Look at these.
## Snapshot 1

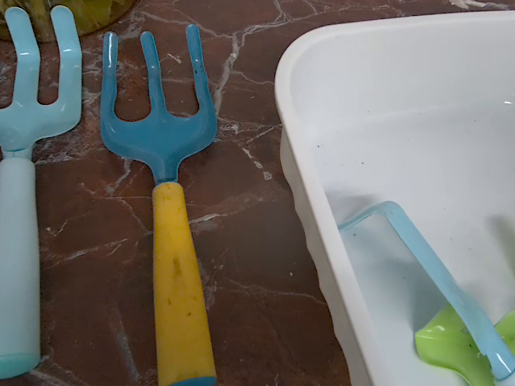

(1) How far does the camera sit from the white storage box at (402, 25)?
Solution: 25.6 centimetres.
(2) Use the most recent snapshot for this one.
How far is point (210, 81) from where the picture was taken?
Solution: 31.0 centimetres.
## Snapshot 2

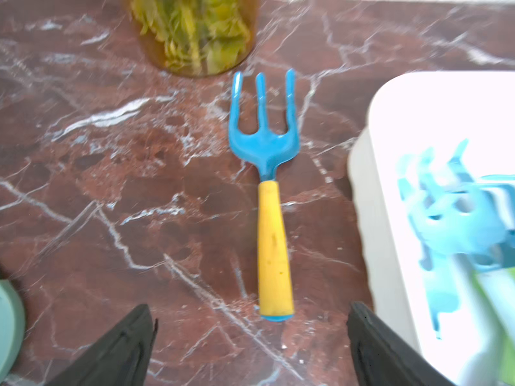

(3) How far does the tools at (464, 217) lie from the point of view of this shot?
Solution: 19.6 centimetres.
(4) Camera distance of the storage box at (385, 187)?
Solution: 13.6 centimetres.
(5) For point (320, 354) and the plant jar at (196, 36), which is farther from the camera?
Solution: The plant jar at (196, 36).
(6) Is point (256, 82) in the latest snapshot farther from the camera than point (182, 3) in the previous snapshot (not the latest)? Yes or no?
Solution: No.
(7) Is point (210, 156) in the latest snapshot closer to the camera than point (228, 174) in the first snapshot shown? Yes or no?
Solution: Yes.
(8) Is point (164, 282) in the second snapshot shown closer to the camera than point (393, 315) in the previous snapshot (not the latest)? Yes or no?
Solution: Yes.
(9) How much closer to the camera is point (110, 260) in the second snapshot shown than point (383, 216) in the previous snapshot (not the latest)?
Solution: 9.1 centimetres.
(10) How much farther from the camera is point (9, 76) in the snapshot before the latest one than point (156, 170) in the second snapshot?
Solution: 8.7 centimetres.
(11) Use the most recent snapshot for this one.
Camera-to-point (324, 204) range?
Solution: 20.7 centimetres.
